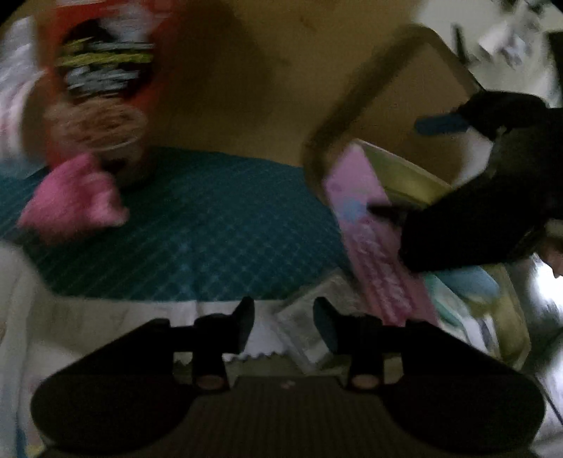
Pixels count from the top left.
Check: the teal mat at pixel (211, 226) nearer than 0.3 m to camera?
Yes
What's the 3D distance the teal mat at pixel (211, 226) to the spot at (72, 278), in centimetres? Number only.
12.1
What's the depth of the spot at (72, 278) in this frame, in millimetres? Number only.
127
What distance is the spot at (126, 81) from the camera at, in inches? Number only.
4.6
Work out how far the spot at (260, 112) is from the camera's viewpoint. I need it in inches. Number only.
11.4
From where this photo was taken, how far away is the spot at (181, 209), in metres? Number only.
0.207
